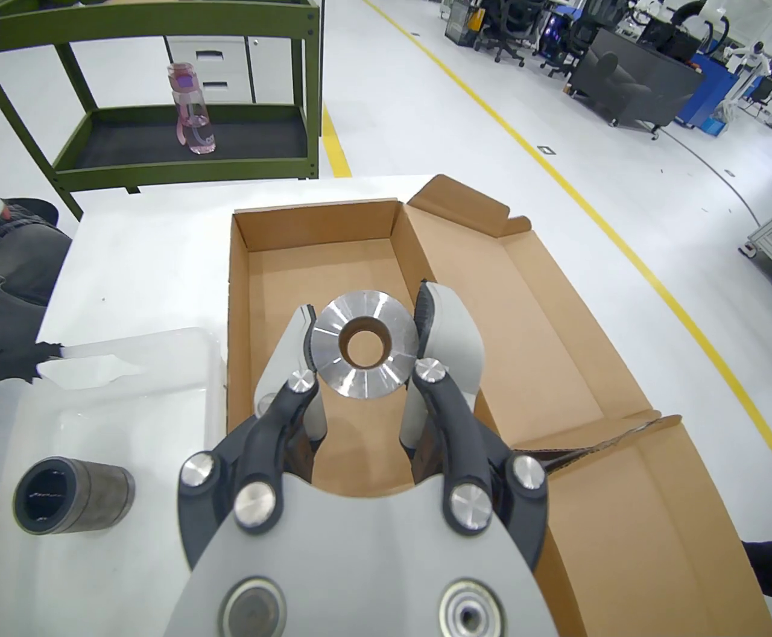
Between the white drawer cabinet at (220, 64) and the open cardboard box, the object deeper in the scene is the white drawer cabinet.
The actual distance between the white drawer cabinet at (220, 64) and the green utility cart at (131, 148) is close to 106 centimetres.
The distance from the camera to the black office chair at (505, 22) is 300 centimetres.
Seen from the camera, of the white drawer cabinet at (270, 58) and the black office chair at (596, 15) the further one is the black office chair.
